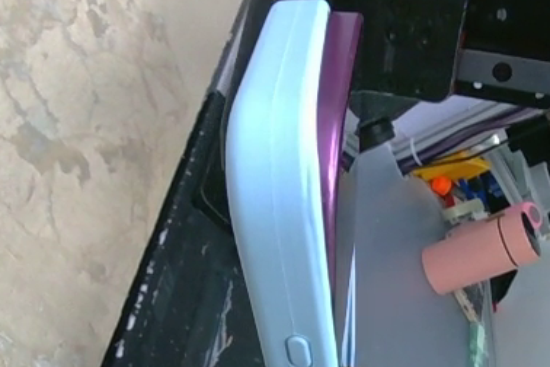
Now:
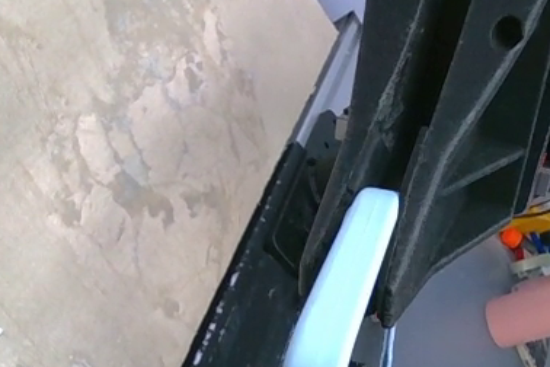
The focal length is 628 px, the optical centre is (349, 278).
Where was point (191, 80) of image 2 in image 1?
[95, 24]
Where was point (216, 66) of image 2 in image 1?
[122, 9]
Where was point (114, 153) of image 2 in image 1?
[14, 104]
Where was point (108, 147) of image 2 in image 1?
[7, 97]
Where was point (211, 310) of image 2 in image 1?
[141, 271]
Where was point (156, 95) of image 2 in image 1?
[57, 39]
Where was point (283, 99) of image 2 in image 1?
[198, 45]
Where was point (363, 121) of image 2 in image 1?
moved
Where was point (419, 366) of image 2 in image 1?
[362, 317]
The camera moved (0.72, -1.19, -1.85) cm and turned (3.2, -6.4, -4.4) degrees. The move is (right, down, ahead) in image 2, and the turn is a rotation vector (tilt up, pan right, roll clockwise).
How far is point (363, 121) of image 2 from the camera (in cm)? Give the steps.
Same point in image 1: it moved, so can't triangulate
Depth ≈ 16.6 cm
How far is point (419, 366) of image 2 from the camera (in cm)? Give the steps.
Same point in image 1: (362, 317)
Lens distortion: small
With the camera's turn undone = (362, 317) rotated by (-3.2, 6.4, 4.4) degrees = (428, 356)
Disparity in y = 356 − 366 = -10 px
Pixels from centre = 356 − 278 = 78 px
Depth = (focal length × move down − pixels from centre × move ahead) ÷ disparity = (628 × (-1.19) − 78 × (-1.85)) ÷ (-10) = (-747.32 − (-144.3)) ÷ (-10) = -603.02 ÷ (-10) = 60.3 cm
